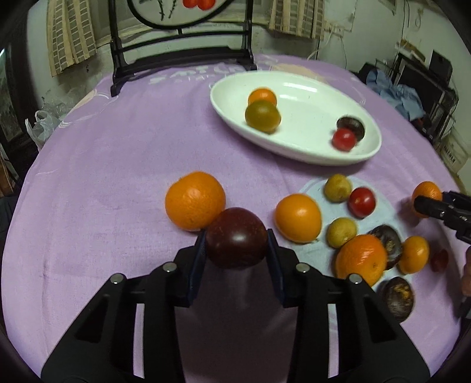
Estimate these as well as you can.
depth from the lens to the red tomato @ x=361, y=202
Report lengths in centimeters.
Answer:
About 13.7 centimeters.
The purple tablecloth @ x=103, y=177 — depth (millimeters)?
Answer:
About 161 millimeters.
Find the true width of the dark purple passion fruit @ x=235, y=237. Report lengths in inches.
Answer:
About 1.4 inches.
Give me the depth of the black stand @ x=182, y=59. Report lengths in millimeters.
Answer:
About 363 millimeters.
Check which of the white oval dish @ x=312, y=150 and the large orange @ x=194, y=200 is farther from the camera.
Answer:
The white oval dish.
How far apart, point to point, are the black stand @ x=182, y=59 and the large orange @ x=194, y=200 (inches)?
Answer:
About 17.0 inches.
